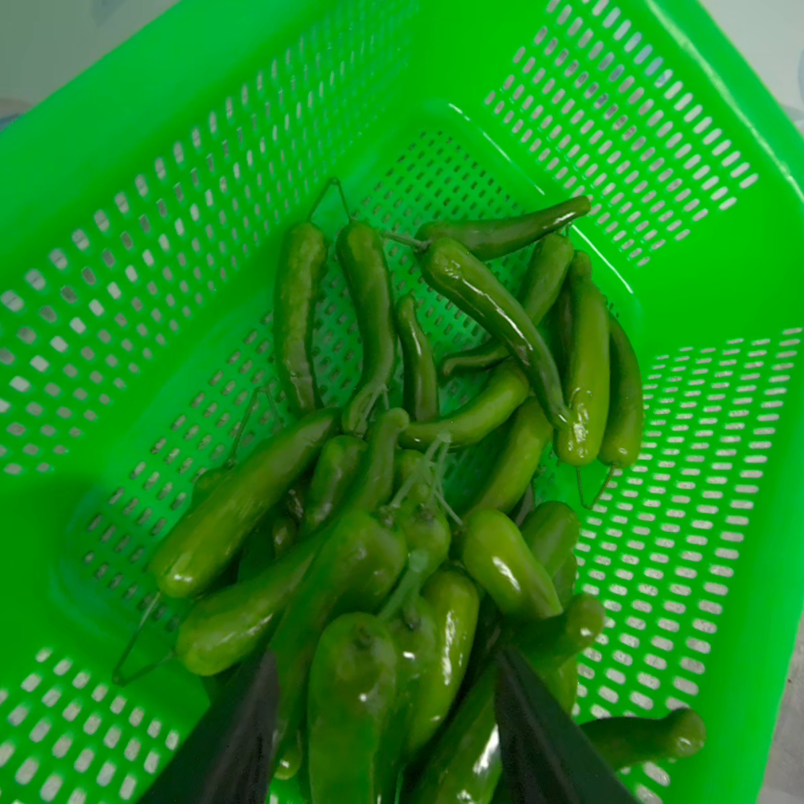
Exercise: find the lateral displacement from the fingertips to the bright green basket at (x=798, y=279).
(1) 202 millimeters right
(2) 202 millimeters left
(1)
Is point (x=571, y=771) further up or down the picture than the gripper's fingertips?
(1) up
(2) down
(2)
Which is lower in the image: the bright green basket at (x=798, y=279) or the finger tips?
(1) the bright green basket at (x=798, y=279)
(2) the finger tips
(2)
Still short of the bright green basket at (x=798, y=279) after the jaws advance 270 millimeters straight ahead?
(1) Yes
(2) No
(2)
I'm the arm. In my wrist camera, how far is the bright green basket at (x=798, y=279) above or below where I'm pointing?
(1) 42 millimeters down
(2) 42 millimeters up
(2)
